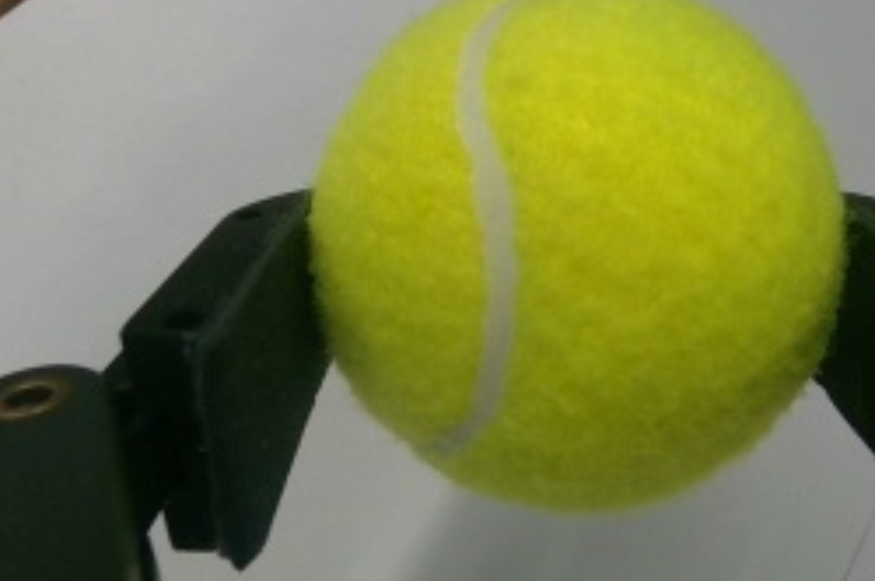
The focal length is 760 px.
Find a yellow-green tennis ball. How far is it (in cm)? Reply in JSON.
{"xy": [575, 208], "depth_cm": 8.1}
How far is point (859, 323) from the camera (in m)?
0.098
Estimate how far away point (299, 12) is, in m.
0.253
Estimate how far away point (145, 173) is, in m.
0.222
